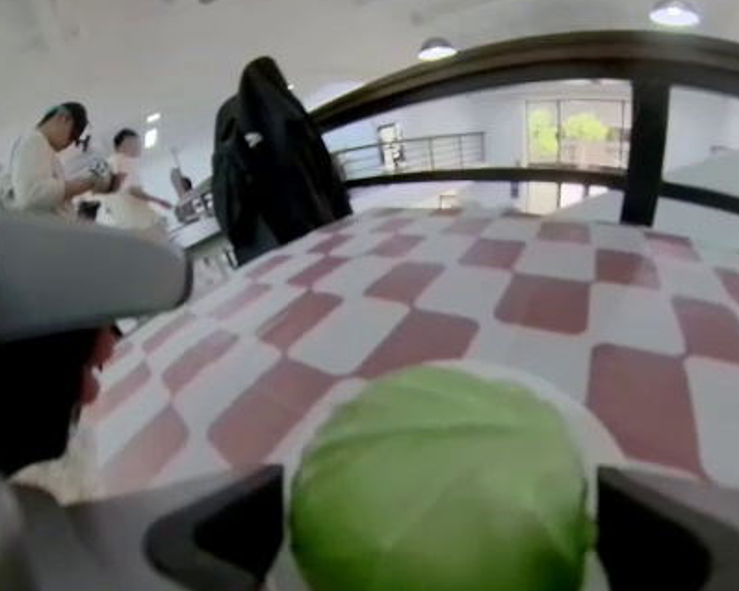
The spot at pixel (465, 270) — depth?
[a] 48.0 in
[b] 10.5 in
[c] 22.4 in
[b]
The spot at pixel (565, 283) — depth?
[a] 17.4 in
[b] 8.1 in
[b]
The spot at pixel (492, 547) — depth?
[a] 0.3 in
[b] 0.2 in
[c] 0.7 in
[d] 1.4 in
[d]
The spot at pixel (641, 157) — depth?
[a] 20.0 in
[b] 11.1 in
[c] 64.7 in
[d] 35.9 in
[b]
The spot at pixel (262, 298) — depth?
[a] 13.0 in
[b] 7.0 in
[a]
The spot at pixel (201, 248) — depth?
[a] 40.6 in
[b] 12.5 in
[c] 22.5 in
[a]
